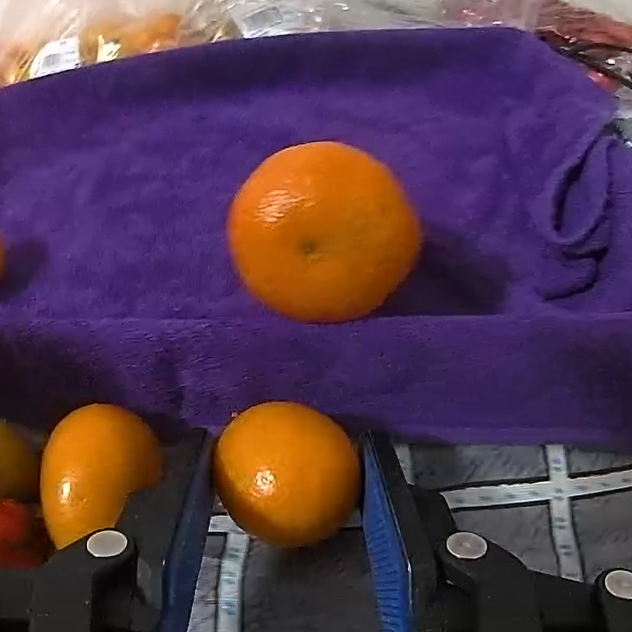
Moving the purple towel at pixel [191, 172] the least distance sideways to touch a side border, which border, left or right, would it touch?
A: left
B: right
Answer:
A
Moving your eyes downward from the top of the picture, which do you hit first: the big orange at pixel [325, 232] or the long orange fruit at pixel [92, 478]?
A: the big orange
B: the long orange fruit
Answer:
A
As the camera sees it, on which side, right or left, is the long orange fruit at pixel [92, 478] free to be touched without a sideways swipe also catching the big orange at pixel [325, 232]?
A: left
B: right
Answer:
A
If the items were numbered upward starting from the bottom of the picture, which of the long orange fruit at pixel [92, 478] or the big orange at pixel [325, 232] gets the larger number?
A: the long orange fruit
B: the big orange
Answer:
B
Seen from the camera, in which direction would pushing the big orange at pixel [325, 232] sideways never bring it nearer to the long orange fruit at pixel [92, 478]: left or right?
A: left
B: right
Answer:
B
